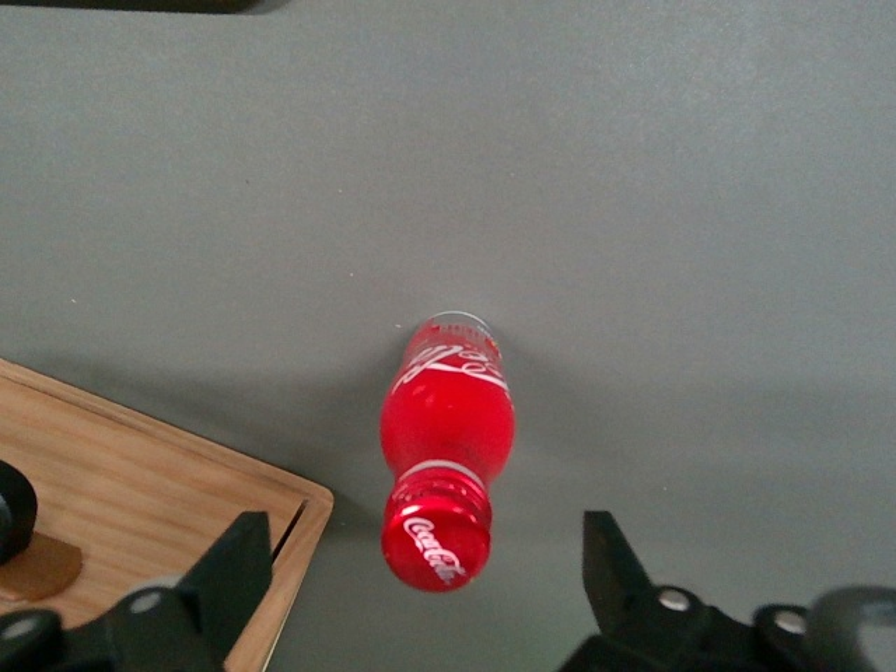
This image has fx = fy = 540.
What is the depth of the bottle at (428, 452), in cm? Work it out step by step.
Physical span ~ 4.5 cm
Edge pixels: (382, 452), (510, 452)
Span in pixels = 510 - 382 = 128 px
Distance = focal length * physical span / span in pixels = 540 * 4.5 / 128 = 19.0 cm
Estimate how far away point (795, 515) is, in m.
0.341
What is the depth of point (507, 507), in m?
0.338
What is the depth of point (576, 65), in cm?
28.1
